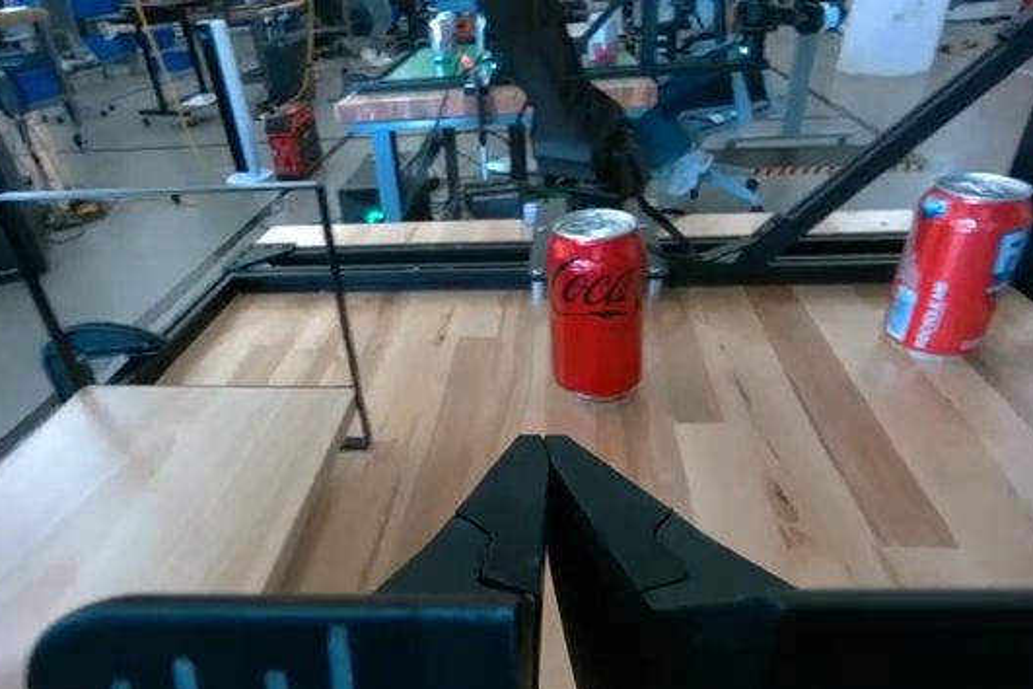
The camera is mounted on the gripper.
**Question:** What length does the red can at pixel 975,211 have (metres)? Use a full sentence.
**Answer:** In the real world, the longest dimension of the red can at pixel 975,211 is about 0.130 m.

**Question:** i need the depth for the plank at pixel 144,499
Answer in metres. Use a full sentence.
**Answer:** Measured from the camera, the plank at pixel 144,499 is 0.334 m away.

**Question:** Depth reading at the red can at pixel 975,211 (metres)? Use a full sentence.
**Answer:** The red can at pixel 975,211 lies at roughly 0.408 m from the camera.

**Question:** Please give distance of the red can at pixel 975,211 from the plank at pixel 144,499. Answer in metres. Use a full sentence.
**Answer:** Taking depth into account, the red can at pixel 975,211 and the plank at pixel 144,499 are 0.536 m apart.

